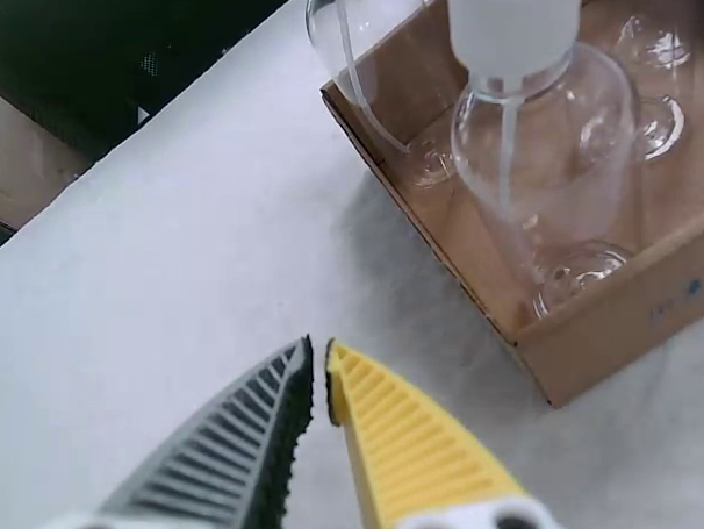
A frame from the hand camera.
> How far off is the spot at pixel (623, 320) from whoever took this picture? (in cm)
approx. 13.0 cm
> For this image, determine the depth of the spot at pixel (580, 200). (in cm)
approx. 10.9 cm
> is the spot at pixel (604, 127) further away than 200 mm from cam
nope
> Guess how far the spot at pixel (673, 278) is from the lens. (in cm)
approx. 12.6 cm
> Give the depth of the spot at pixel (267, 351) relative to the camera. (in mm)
approx. 211 mm
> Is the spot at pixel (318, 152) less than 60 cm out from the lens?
yep
